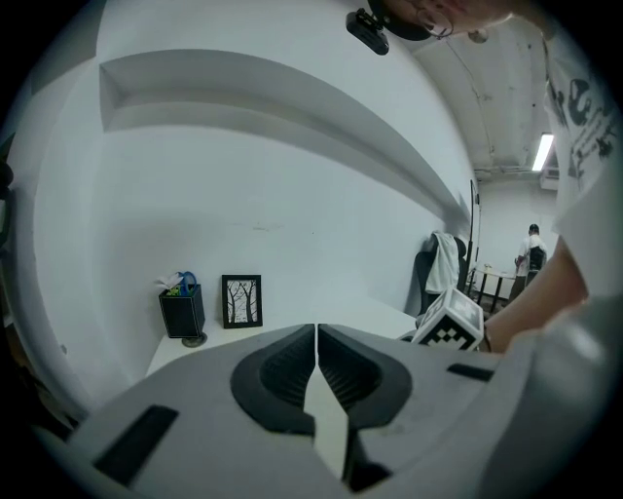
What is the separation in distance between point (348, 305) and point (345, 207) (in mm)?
408

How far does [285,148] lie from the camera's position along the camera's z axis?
418mm

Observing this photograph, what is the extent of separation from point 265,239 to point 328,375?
0.400m

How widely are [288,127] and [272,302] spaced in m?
0.596

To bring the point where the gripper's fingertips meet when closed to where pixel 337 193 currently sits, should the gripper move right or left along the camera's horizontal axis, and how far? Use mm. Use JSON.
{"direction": "right", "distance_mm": 83}

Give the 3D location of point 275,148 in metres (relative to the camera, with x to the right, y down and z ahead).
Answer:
(-0.118, -0.318, 0.405)

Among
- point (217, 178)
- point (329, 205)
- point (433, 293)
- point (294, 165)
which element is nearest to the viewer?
point (217, 178)

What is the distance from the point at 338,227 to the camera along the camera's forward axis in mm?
556

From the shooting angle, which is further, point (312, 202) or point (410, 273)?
point (410, 273)

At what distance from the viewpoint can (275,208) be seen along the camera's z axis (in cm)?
43.5

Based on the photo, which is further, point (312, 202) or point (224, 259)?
point (312, 202)

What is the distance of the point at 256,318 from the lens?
395 millimetres

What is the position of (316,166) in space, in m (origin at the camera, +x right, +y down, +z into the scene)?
(0.012, -0.294, 0.479)

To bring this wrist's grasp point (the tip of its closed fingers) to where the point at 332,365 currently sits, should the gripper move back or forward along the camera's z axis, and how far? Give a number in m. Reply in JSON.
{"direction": "back", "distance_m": 0.029}

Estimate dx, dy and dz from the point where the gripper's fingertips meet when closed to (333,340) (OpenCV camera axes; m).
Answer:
(0.004, 0.003, -0.029)

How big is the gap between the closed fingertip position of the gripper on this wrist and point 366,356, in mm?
54

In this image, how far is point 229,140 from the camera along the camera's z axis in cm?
33.6

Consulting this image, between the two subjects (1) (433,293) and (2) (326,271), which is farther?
(1) (433,293)

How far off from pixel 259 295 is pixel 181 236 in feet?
0.912

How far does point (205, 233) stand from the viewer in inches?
13.76

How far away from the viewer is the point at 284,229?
1.503 feet

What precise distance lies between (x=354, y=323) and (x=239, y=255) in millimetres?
431

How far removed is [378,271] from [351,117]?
690 millimetres

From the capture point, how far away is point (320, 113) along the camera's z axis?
0.417 meters

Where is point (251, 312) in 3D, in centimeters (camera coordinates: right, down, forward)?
(-18.1, 18.6, 39.3)

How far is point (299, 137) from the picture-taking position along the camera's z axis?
0.432 metres

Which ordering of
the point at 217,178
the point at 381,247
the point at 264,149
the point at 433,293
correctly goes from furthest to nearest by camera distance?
the point at 433,293 → the point at 381,247 → the point at 264,149 → the point at 217,178
